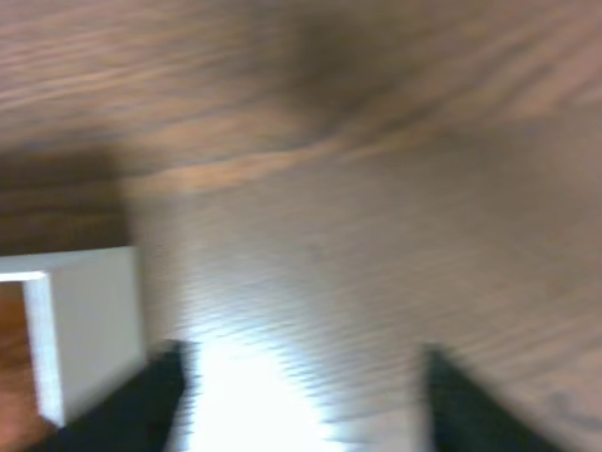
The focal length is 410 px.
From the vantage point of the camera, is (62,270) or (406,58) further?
(406,58)

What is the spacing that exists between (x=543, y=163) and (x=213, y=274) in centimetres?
22.2

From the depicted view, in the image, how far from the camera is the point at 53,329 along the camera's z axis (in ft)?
0.505

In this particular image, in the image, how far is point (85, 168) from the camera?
0.813 feet

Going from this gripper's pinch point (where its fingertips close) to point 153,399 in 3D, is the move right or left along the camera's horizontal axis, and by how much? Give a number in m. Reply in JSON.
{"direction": "left", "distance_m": 0.030}

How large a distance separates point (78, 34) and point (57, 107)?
46 millimetres

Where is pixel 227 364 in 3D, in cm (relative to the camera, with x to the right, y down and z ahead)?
(-4.6, 8.7, 25.5)

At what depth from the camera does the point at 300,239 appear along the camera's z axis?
0.836 feet

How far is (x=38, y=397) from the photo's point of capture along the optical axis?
184 mm

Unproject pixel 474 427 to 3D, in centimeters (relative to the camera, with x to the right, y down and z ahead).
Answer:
(3.3, 3.8, 7.6)

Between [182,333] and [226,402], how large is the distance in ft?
0.169

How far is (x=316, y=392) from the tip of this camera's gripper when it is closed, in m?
0.178

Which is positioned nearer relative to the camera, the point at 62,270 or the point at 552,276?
the point at 62,270

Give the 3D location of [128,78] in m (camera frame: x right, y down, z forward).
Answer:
(-0.106, -0.090, 0.247)

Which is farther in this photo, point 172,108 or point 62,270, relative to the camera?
point 172,108

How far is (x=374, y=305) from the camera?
0.258 meters

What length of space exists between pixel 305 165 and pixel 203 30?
103 millimetres

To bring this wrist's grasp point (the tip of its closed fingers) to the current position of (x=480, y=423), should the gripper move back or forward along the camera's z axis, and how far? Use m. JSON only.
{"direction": "back", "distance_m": 0.022}

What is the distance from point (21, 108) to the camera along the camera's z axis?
24.5 centimetres

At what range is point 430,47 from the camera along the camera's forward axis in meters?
0.255

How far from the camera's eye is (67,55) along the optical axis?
24.5cm

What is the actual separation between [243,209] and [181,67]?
0.312 feet

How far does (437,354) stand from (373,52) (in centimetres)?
19.6

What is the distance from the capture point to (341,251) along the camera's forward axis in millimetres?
256

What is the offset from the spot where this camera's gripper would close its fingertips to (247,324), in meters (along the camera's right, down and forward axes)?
(-0.033, 0.027, 0.160)
